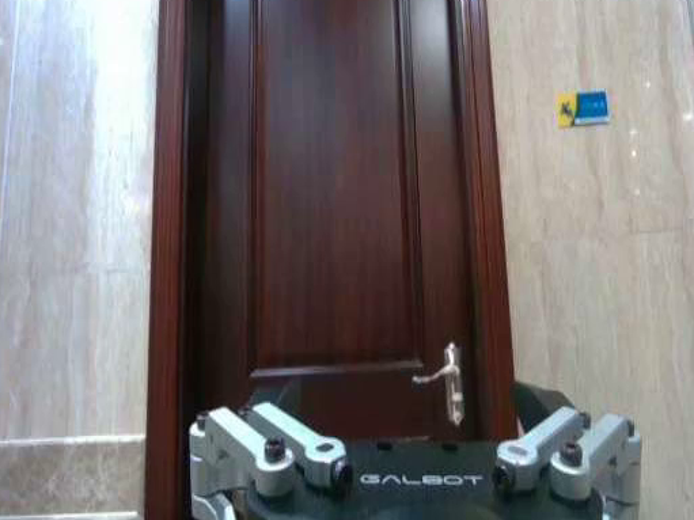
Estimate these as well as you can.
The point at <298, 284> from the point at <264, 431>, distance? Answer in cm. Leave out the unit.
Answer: 96.4
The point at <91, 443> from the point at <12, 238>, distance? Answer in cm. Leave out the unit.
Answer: 43.0
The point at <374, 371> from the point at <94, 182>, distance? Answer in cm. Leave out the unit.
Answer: 75.5
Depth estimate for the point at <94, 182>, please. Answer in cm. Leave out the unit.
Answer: 111.1
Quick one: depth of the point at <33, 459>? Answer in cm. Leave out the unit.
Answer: 101.9
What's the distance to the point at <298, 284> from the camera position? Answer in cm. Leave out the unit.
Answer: 110.7
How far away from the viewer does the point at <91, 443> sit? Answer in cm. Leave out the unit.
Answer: 100.8
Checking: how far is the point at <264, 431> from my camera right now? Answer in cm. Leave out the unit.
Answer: 14.8
